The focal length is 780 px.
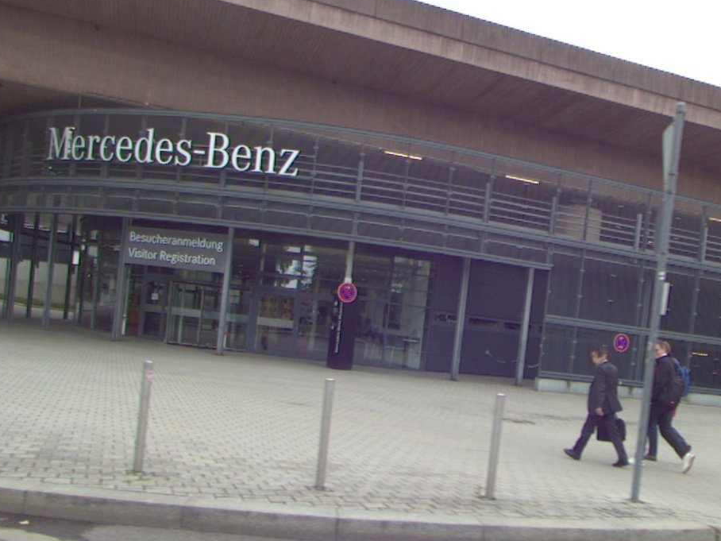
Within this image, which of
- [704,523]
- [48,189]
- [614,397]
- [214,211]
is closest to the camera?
[704,523]

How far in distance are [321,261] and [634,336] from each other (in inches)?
469

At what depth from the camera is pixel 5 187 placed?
2975cm

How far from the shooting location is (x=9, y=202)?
29296mm

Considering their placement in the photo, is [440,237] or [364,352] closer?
[440,237]

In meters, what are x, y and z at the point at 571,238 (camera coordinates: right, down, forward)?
(7.17, -1.04, 26.30)

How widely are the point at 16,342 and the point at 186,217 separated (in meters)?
5.97

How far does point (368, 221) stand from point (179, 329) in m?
9.40

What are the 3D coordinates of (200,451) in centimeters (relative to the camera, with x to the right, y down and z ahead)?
(-166, 182, 822)

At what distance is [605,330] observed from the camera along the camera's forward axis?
2648cm

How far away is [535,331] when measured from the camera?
98.9ft

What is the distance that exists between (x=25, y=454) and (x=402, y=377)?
18.8 metres

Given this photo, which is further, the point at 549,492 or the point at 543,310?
the point at 543,310

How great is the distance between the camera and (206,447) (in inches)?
333

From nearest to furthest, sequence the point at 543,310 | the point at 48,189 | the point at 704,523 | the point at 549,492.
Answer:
the point at 704,523
the point at 549,492
the point at 48,189
the point at 543,310

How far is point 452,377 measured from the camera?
26264mm

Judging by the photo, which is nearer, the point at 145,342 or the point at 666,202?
the point at 666,202

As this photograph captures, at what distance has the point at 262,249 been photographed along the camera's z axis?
28.7 m

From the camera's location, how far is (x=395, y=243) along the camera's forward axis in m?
24.5

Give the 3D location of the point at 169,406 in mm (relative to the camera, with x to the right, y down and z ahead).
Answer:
(-2917, 2019, 12247)

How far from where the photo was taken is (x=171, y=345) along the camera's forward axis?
27923mm

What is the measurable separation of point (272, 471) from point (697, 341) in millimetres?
24209

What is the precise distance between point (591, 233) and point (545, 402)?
279 inches
